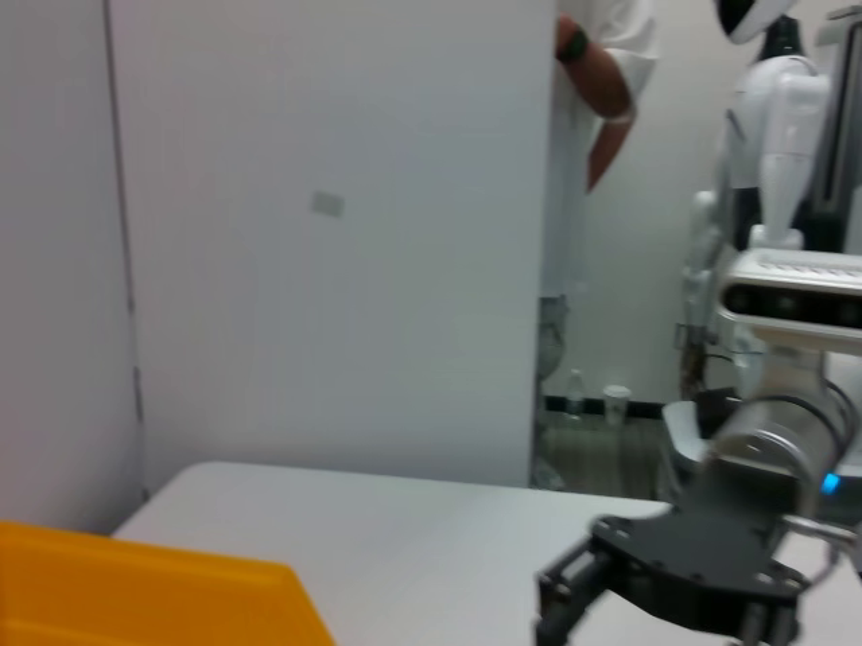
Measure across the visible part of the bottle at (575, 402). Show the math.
Real size ≈ 18.2 cm
Edge pixels: (575, 370), (575, 421)
Size in pixels = 421 - 370 = 51 px
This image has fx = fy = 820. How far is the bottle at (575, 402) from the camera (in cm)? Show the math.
Distance = focal length · real size / size in pixels = 820 · 18.2 / 51 = 292.6 cm
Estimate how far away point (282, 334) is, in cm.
81.6
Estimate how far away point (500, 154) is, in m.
0.74
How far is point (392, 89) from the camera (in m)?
0.74
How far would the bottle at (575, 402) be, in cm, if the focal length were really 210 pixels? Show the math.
Distance = focal length · real size / size in pixels = 210 · 18.2 / 51 = 74.9 cm
